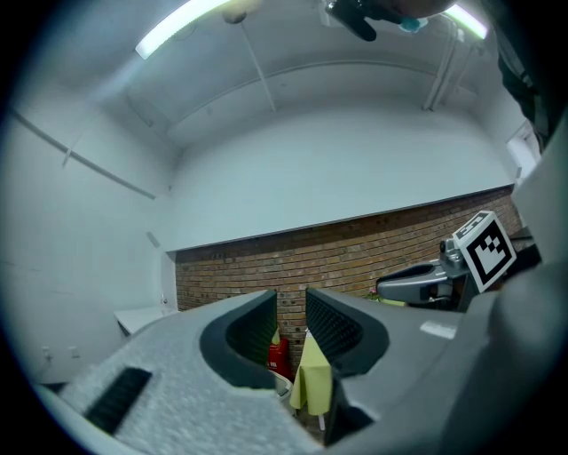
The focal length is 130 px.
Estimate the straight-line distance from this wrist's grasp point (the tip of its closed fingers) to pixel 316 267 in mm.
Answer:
984

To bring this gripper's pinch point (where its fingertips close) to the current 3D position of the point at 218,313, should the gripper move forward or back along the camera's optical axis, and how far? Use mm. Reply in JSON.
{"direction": "back", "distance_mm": 48}

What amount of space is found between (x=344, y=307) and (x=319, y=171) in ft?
3.79

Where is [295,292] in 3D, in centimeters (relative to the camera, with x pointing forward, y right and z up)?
(100.7, 6.6, -54.8)

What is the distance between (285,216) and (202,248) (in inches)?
40.13

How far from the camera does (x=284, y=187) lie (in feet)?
3.65

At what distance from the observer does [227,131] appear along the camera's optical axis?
5.074 ft

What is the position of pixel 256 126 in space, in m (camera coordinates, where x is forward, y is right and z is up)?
(1.420, -0.371, 1.219)

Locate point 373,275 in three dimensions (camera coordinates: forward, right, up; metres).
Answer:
(0.898, 0.670, -0.391)

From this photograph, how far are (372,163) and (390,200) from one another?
14.37 inches

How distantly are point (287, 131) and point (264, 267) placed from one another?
4.599 feet

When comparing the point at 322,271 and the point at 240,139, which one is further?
the point at 240,139

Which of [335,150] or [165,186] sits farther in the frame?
[165,186]

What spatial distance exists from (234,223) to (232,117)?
154.1 centimetres

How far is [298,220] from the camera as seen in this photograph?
1.01 metres

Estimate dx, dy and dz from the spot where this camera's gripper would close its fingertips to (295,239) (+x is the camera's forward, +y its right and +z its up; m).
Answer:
(1.013, 0.070, -0.071)

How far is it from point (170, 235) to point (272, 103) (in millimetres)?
2024

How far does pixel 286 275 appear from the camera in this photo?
106.0 cm

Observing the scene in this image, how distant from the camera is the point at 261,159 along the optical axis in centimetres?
125.3

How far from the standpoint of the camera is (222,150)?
1455 mm

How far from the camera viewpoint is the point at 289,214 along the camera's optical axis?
1.04 meters

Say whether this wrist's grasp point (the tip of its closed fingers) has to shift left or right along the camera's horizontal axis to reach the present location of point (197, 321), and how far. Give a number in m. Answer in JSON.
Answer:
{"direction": "left", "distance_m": 0.053}

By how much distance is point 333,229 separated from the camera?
107.0 centimetres

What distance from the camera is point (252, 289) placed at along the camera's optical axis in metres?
1.09

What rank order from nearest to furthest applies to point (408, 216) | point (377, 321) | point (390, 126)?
point (377, 321)
point (408, 216)
point (390, 126)

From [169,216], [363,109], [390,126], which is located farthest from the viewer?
[169,216]

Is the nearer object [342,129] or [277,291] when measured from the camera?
[277,291]
